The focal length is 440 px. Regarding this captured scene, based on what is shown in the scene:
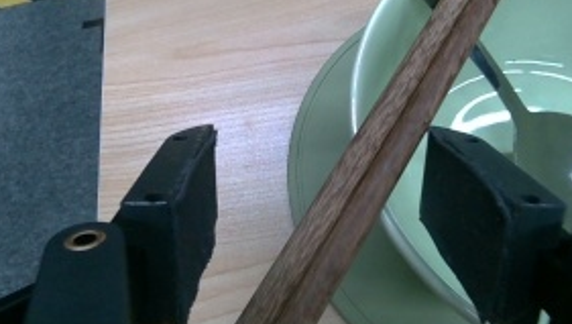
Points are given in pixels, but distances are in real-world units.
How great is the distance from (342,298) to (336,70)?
9.4 cm

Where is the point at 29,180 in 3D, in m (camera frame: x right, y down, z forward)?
(-0.556, 0.039, 0.946)

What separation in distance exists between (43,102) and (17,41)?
0.213m

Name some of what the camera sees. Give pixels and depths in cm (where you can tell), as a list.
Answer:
- sticks [399,119]
- metal spoon [560,157]: 12.9 cm

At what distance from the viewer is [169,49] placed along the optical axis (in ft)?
0.689

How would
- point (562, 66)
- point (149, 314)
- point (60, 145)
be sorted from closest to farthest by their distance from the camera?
point (149, 314) < point (562, 66) < point (60, 145)

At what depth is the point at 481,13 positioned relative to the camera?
11.0cm

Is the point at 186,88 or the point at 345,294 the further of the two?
the point at 186,88

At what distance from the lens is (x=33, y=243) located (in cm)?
90.2

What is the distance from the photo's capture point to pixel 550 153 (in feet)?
0.429

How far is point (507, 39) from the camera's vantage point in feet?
0.506

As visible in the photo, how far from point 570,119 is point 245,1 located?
5.80 inches

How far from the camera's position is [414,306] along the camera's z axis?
6.18 inches

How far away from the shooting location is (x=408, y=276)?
160 mm

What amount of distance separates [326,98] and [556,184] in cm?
9.1

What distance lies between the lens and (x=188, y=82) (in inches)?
7.98

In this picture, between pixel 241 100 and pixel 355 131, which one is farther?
pixel 241 100

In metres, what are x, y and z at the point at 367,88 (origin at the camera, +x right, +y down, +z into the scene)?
(0.021, -0.019, 0.116)
